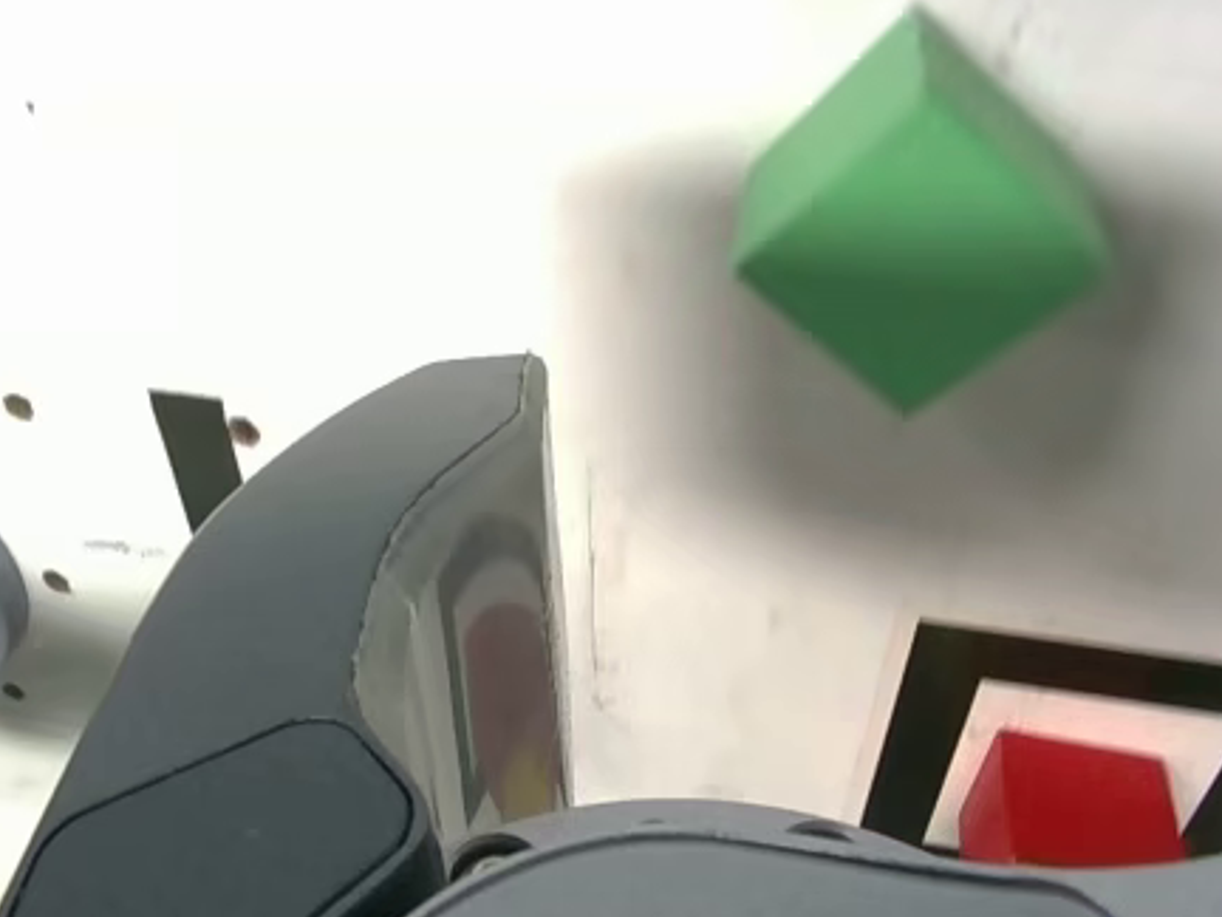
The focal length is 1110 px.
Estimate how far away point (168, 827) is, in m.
0.069
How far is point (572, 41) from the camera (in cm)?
19.6
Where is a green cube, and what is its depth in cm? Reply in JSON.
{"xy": [923, 213], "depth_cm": 16.0}
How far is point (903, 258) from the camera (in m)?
0.165
